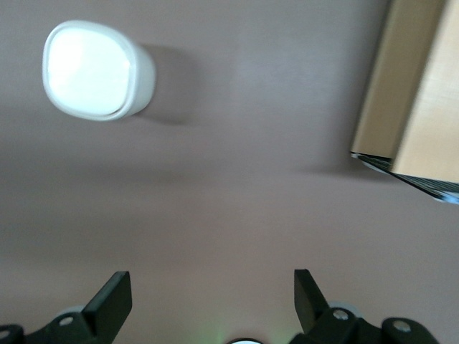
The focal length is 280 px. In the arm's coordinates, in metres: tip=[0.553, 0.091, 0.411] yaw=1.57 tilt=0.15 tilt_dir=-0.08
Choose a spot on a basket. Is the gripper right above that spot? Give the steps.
Basket: at (412, 107)
Where the gripper would land: (230, 142)
Gap right in the image ≈ 0.260 m
Gap up in the image ≈ 0.070 m
Image right, in the arm's axes = (cos(yaw), sin(yaw)) = (cos(1.57), sin(1.57)) = (0.001, 1.000)
Image up, in the arm's axes = (-sin(yaw), cos(yaw)) = (-1.000, 0.001)
Move = gap right × image right + gap up × image up = 0.260 × (0.001, 1.000) + 0.070 × (-1.000, 0.001) = (-0.070, 0.260) m
Goal = tip + move = (0.553, 0.091) + (-0.070, 0.260) = (0.483, 0.351) m
Distance to move = √((-0.070)² + 0.260²) = 0.269 m
Lined up (within 0.02 m)? 0.269 ≥ 0.02, so no
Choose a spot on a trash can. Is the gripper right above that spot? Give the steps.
Trash can: at (97, 70)
Where the gripper would land: (230, 142)
Gap right in the image ≈ -0.182 m
Gap up in the image ≈ 0.130 m
Image right, in the arm's axes = (cos(yaw), sin(yaw)) = (cos(1.57), sin(1.57)) = (0.001, 1.000)
Image up, in the arm's axes = (-sin(yaw), cos(yaw)) = (-1.000, 0.001)
Move = gap right × image right + gap up × image up = -0.182 × (0.001, 1.000) + 0.130 × (-1.000, 0.001) = (-0.130, -0.182) m
Goal = tip + move = (0.553, 0.091) + (-0.130, -0.182) = (0.423, -0.091) m
Distance to move = √((-0.130)² + (-0.182)²) = 0.224 m
Lined up (within 0.02 m)? 0.224 ≥ 0.02, so no
